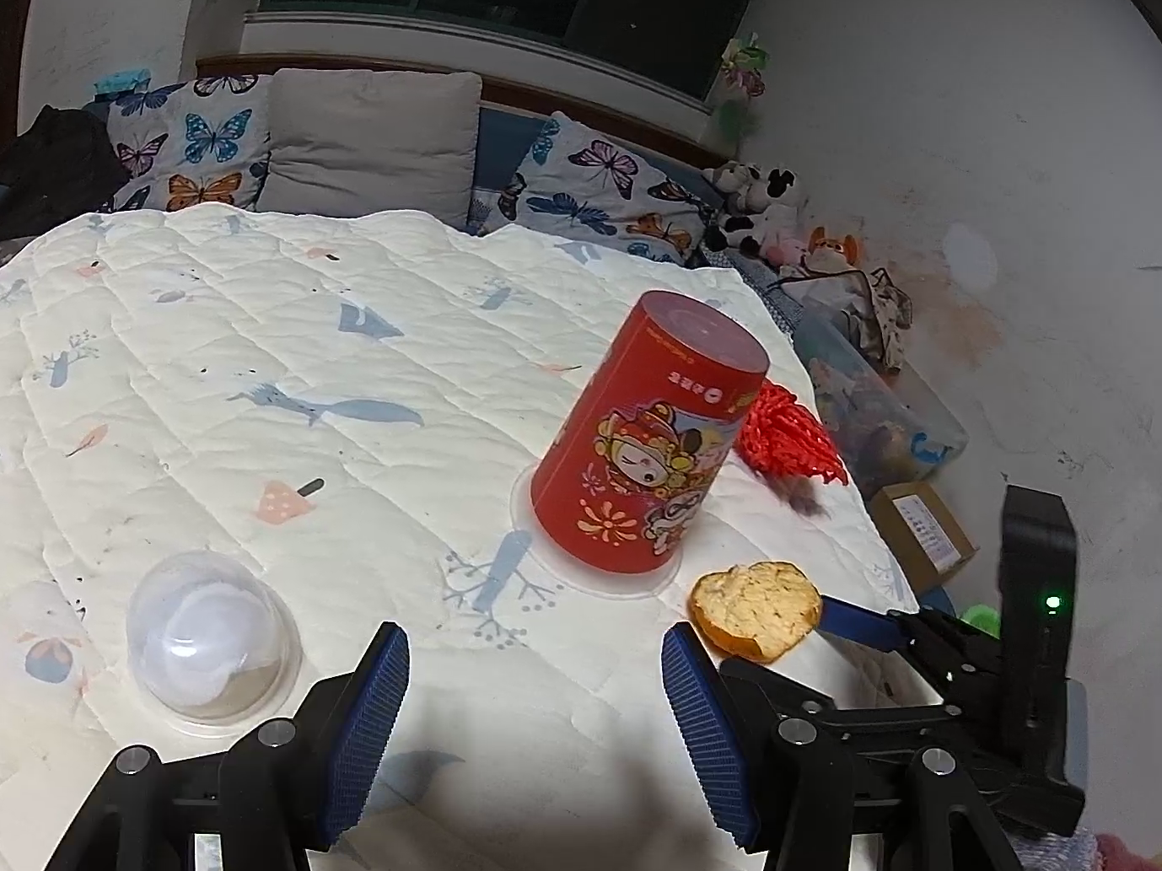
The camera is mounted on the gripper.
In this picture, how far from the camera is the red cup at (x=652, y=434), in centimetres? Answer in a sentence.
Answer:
In camera coordinates, the red cup at (x=652, y=434) has a depth of 18 cm.
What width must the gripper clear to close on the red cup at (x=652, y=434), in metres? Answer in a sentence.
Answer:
Edge to edge, the red cup at (x=652, y=434) spans 0.06 m.
